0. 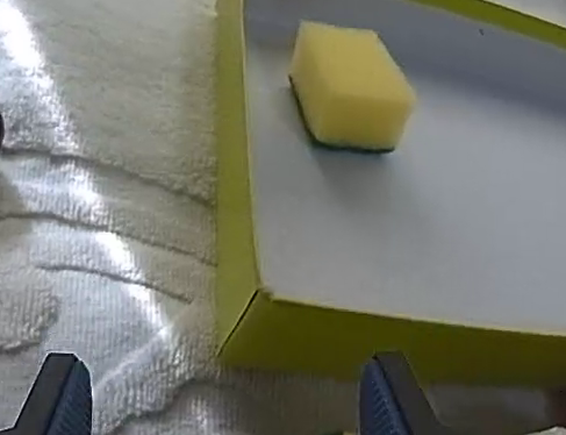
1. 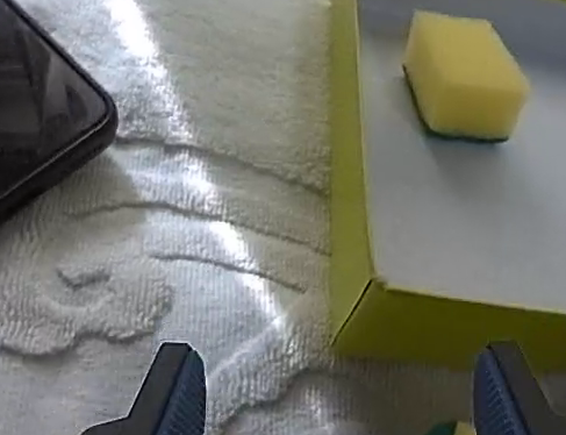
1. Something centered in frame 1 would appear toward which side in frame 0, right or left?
left
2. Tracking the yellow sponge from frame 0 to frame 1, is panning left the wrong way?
yes
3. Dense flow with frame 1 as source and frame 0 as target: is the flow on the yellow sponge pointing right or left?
left
